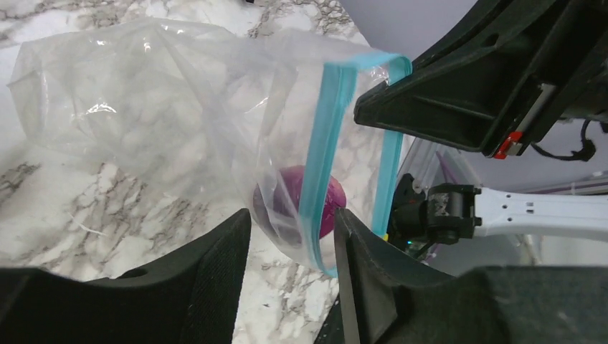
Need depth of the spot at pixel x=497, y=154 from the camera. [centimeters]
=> Estimated at 18.6 cm.
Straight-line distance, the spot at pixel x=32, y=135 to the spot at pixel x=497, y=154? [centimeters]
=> ~38.7 cm
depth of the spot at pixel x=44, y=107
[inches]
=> Close to 11.7 in.
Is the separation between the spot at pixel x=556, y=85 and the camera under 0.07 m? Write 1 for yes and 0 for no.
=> 0
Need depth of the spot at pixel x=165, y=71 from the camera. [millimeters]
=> Roughly 375 mm from the viewpoint.
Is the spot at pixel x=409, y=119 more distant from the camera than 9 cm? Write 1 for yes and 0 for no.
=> 1
